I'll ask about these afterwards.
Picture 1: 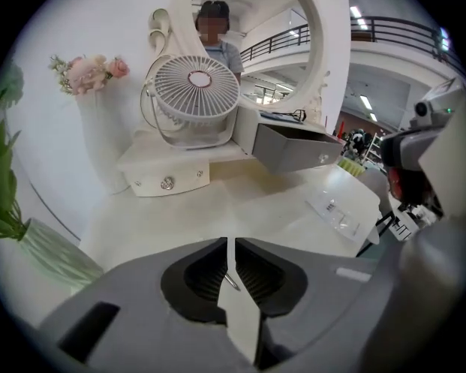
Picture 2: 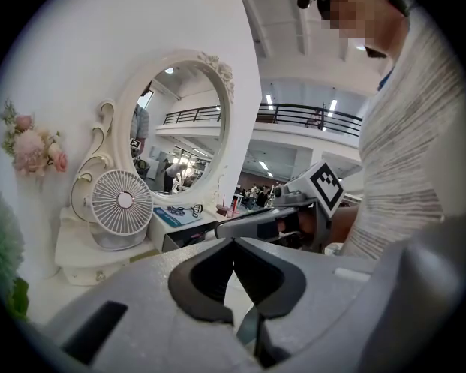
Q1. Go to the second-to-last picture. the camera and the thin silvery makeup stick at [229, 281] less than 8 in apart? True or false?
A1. True

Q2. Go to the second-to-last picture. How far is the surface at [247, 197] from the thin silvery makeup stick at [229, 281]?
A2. 6.5 in

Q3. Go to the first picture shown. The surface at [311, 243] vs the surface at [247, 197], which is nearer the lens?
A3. The surface at [311, 243]

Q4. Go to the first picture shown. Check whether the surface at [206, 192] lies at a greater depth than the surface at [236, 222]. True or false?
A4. True

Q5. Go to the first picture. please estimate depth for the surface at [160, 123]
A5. 8.9 in

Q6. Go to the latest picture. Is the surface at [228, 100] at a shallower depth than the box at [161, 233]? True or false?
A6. False

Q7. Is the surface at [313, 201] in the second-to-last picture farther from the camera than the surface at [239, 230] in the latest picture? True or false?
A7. True

